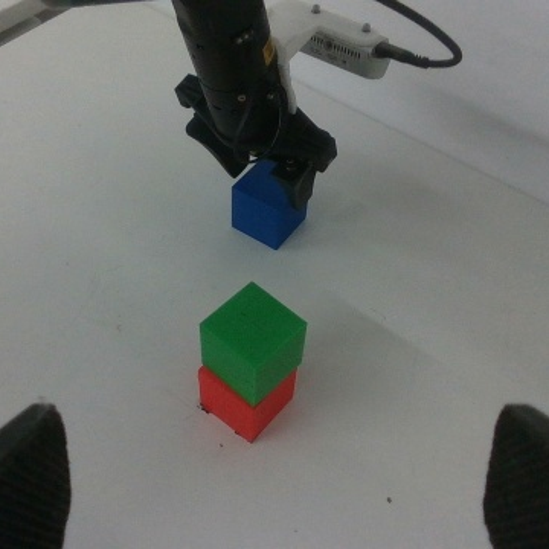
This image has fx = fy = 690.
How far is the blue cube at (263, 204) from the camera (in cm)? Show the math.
True span ≈ 6.5 cm
Edges: (239, 180), (291, 233)
Apparent span = √((291 - 239)² + (233 - 180)²) = 74 px
Depth = focal length · true span / apparent span = 690 · 6.5 / 74 = 60.6 cm
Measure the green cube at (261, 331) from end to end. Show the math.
True span ≈ 6.4 cm
Edges: (219, 374), (285, 308)
Apparent span = √((285 - 219)² + (374 - 308)²) = 93 px
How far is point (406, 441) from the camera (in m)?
0.501
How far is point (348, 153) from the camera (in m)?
0.679
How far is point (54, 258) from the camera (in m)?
0.591
